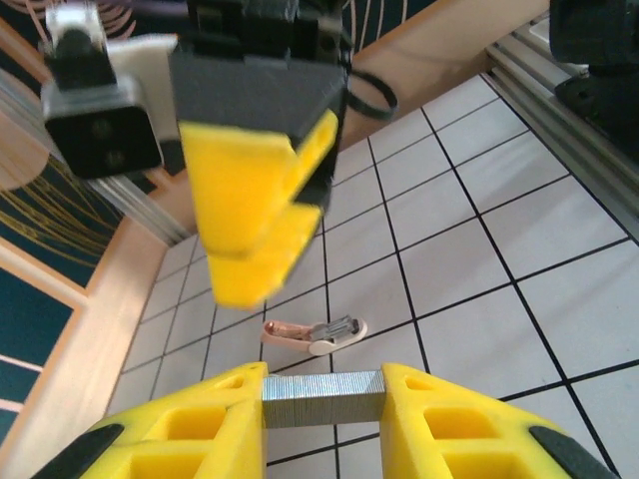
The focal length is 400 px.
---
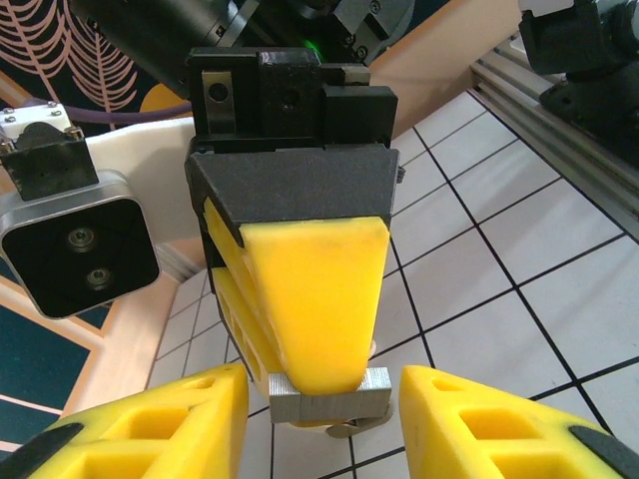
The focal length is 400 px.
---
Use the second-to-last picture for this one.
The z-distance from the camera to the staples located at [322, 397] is 83 millimetres.
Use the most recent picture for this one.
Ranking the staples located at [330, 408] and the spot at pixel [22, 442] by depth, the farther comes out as the spot at pixel [22, 442].
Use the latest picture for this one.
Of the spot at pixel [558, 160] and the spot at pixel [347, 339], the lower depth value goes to the spot at pixel [347, 339].
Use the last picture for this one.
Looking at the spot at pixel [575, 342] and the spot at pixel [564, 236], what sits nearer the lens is the spot at pixel [575, 342].
